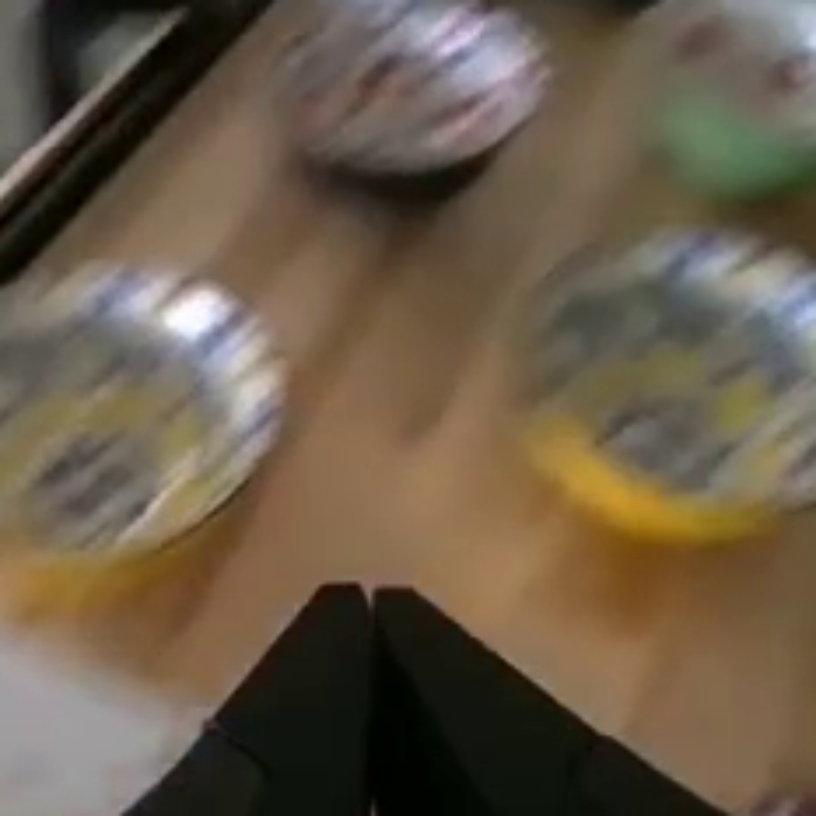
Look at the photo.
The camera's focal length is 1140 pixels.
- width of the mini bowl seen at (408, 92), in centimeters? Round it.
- Maybe 11 cm.
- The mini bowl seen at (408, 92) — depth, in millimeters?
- Depth: 502 mm.
